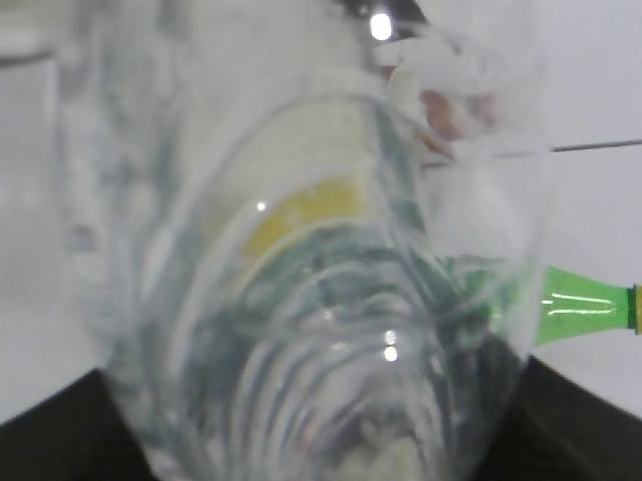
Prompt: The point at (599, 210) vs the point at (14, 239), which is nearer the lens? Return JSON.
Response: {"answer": "point at (14, 239)"}

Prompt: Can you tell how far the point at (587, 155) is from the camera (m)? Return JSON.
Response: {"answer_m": 0.397}

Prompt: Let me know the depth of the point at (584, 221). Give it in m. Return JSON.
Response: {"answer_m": 0.384}

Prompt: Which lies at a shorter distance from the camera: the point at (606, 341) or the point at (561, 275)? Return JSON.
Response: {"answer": "point at (561, 275)"}

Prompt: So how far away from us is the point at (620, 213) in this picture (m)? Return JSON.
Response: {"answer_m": 0.379}

